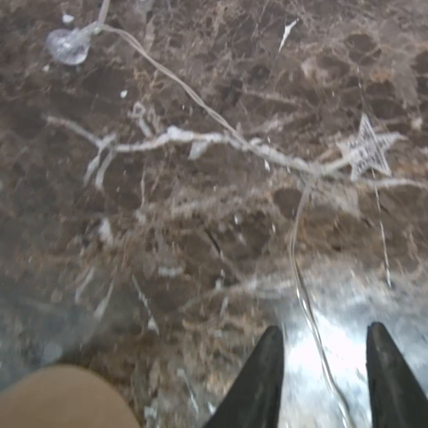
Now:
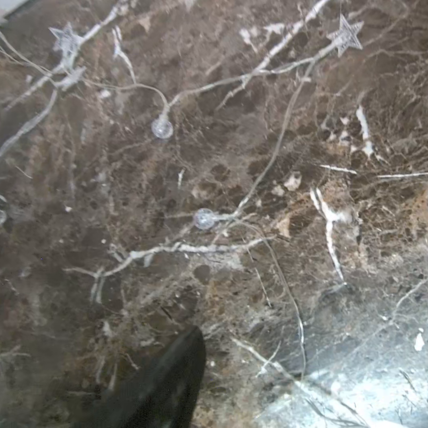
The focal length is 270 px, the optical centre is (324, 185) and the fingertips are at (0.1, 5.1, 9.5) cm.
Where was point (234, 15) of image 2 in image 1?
out of view
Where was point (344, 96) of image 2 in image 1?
out of view
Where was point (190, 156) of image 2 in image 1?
[314, 2]
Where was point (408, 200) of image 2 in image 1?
out of view
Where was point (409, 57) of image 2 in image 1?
out of view
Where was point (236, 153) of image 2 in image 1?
[400, 26]
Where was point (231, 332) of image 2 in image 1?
[314, 300]
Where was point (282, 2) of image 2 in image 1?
out of view
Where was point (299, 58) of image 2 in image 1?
out of view
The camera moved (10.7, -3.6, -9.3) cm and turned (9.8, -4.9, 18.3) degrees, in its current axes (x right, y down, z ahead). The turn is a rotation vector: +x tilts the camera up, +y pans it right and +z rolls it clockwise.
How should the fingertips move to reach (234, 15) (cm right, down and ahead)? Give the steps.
Same point in image 1: out of view, so can't triangulate
Estimated depth ~ 25.2 cm
Right of the camera ~ -8.4 cm
Down from the camera ~ -14.8 cm
From the fingertips = (right, down, depth) - fingertips = (-8.4, -14.8, 25.2) - (0.1, 5.1, 9.5) = (-8.5, -19.9, 15.7) cm
Between the fingers? no
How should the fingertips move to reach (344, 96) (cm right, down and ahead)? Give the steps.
Same point in image 1: out of view, so can't triangulate
Estimated depth ~ 22.2 cm
Right of the camera ~ 1.7 cm
Down from the camera ~ -6.8 cm
From the fingertips = (right, down, depth) - fingertips = (1.7, -6.8, 22.2) - (0.1, 5.1, 9.5) = (1.6, -11.9, 12.7) cm
Between the fingers? no
